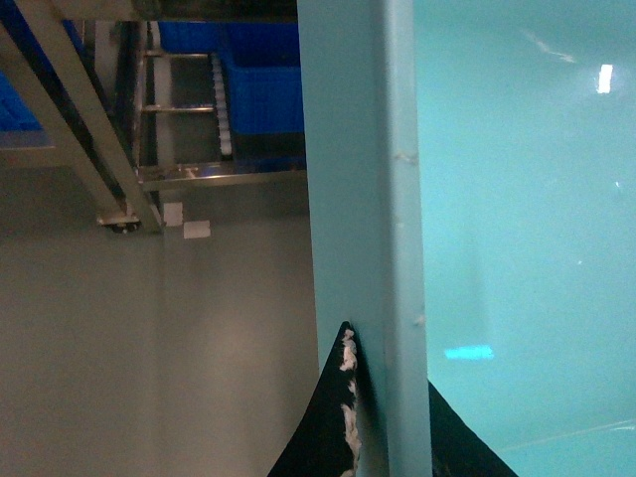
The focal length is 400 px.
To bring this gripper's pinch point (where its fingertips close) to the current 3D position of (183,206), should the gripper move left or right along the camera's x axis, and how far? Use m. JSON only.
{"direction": "left", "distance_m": 0.371}

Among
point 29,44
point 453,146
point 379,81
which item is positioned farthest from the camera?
point 29,44

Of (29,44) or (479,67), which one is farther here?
(29,44)

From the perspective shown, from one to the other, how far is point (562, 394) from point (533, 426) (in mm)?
23

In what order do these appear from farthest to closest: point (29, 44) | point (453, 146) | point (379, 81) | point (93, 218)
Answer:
1. point (93, 218)
2. point (29, 44)
3. point (453, 146)
4. point (379, 81)

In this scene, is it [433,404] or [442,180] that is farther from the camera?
[442,180]

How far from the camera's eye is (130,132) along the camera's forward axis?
2.750 ft

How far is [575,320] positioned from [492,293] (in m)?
0.053

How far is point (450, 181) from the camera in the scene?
171 mm

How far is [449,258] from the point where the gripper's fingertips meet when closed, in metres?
0.083

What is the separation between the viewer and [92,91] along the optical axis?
532 millimetres

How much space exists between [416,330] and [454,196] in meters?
0.120

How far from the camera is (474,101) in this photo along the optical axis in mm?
171

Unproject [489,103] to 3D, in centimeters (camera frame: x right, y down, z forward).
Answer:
(7.0, -6.3, 17.3)

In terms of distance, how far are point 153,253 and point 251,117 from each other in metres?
0.397

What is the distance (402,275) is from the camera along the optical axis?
6.1 centimetres

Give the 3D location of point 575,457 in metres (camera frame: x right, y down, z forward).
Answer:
(0.115, 0.097, 0.185)

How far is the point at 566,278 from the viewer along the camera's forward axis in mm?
184

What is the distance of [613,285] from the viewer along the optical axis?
19.7cm

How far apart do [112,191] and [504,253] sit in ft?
2.646

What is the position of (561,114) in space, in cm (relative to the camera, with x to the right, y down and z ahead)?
(10.9, -6.2, 18.6)

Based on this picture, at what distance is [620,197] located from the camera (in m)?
0.205

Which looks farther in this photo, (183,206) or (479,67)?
(183,206)

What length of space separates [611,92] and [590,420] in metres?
0.162

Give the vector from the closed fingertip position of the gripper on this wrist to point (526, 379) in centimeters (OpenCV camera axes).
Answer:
(8.0, 3.6, 7.7)

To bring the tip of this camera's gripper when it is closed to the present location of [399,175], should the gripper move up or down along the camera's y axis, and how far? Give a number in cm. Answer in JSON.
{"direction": "up", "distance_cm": 3.3}

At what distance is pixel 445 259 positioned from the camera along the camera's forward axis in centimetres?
16.9
